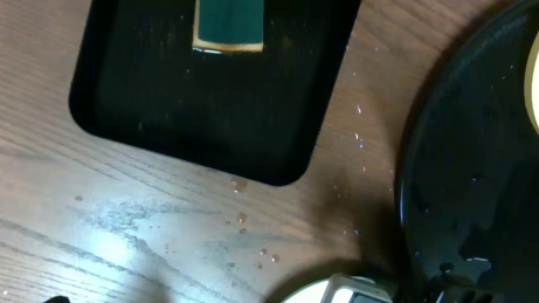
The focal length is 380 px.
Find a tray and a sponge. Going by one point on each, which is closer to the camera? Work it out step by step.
Tray: at (223, 111), depth ≈ 32.1 cm
Sponge: at (228, 12), depth ≈ 28.2 cm
Compare the depths: 28.2 < 32.1
Closer: sponge
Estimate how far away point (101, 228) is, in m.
0.327
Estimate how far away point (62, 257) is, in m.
0.328
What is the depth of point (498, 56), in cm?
33.5
